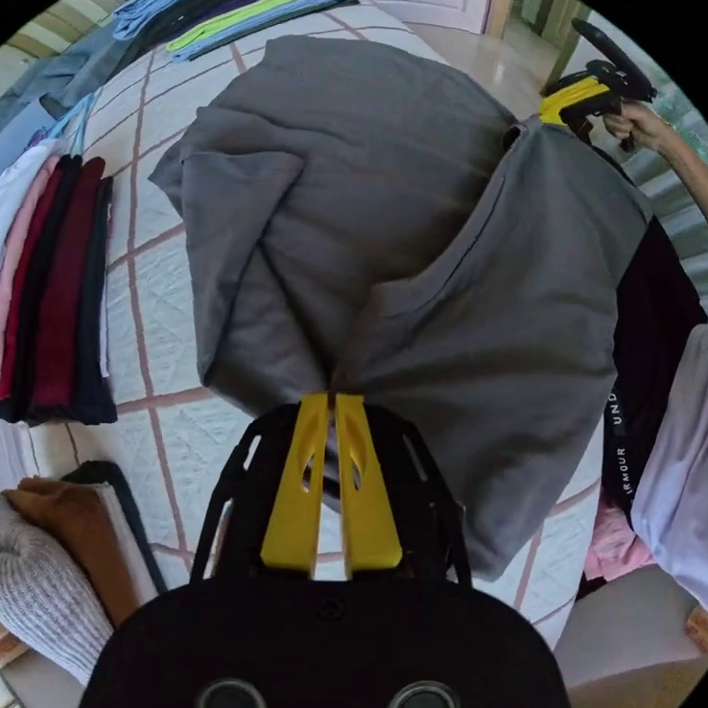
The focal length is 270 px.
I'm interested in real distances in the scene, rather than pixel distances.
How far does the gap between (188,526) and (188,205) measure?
0.35 meters

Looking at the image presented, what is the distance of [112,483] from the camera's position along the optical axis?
0.20 metres

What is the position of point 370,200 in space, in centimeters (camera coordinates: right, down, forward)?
(1.8, -13.4, 22.1)

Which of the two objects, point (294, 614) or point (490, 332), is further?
point (490, 332)

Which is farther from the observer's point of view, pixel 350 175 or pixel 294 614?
pixel 350 175

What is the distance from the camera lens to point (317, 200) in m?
0.22

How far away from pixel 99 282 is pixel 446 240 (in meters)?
0.37

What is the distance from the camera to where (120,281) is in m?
0.24

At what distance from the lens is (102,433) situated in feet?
0.76

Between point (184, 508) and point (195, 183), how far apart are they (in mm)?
354

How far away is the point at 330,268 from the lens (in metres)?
0.22

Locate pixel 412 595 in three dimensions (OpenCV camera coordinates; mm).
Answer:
(15, 50, 42)

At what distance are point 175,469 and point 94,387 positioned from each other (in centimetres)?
13.6

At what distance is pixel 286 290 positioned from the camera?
22.1 centimetres

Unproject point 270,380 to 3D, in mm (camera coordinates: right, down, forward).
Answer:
(-68, 20, 212)

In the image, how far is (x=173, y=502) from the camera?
0.722 feet

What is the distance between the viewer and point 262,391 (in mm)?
210

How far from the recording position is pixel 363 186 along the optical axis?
22.2cm

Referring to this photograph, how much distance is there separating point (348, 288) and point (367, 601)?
204 millimetres

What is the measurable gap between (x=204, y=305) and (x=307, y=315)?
9.4cm
